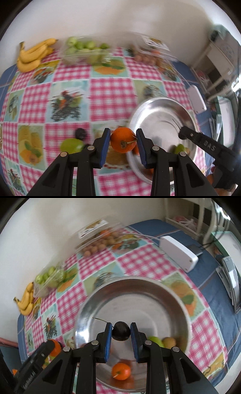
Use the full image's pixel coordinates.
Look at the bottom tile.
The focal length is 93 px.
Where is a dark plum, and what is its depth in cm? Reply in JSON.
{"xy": [121, 332], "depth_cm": 11.7}
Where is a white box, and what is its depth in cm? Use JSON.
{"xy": [179, 253], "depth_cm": 17.0}
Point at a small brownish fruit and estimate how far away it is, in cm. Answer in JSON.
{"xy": [169, 342], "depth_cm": 13.3}
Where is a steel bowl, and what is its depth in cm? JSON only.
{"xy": [135, 291], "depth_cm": 19.5}
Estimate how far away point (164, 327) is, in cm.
16.1
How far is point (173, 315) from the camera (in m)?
0.15
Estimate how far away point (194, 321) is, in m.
0.14
